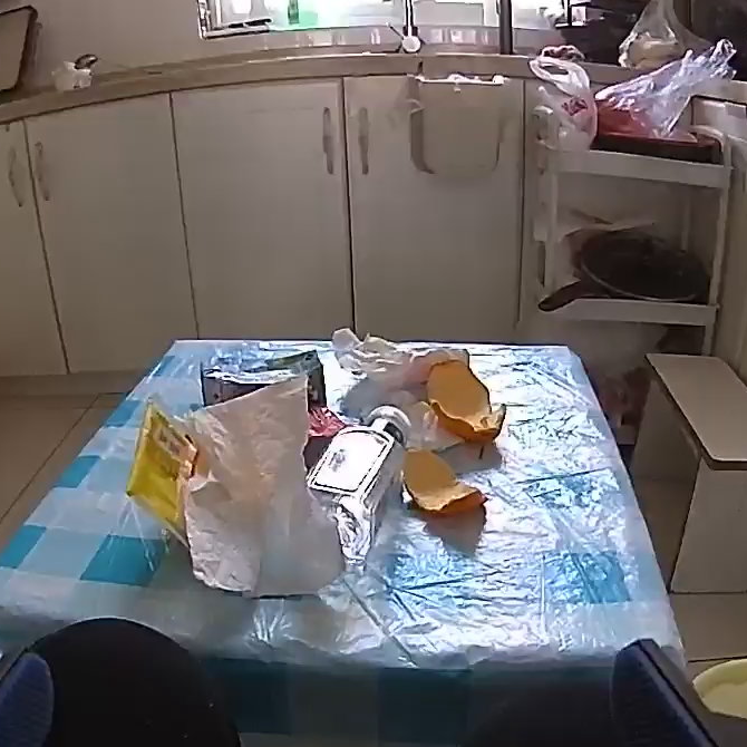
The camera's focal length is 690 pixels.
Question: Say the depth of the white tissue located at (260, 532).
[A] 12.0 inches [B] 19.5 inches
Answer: [B] 19.5 inches

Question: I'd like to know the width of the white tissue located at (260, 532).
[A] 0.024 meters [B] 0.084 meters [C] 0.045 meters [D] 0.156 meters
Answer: [B] 0.084 meters

